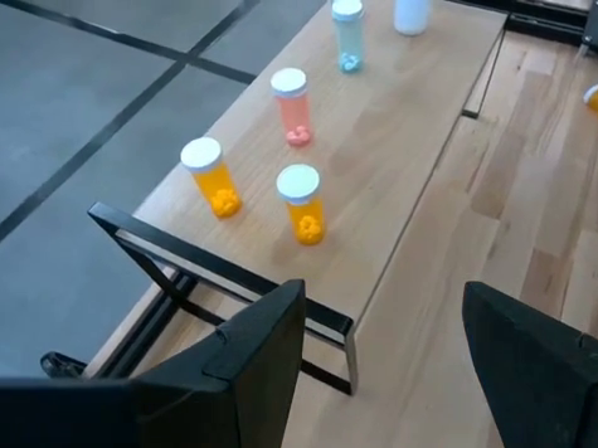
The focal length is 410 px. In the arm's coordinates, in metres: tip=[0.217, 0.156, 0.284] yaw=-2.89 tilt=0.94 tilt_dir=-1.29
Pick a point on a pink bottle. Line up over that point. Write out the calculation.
Pink bottle: at (290, 106)
Going straight down, the gripper lands at: (382, 442)
Gap right in the image ≈ -0.065 m
Gap up in the image ≈ 0.210 m
Image right, in the arm's axes = (cos(yaw), sin(yaw)) = (cos(-2.89), sin(-2.89)) = (-0.969, -0.249)
Image up, in the arm's axes = (-sin(yaw), cos(yaw)) = (0.249, -0.969)
Move = gap right * image right + gap up * image up = -0.065 * (-0.969, -0.249) + 0.210 * (0.249, -0.969) = (0.115, -0.187) m
Goal = tip + move = (0.217, 0.156) + (0.115, -0.187) = (0.332, -0.031) m
Length of the move = sqrt(0.115^2 + (-0.187)^2) = 0.220 m
Lined up to begin with (within 0.02 m)? 0.220 >= 0.02, so no
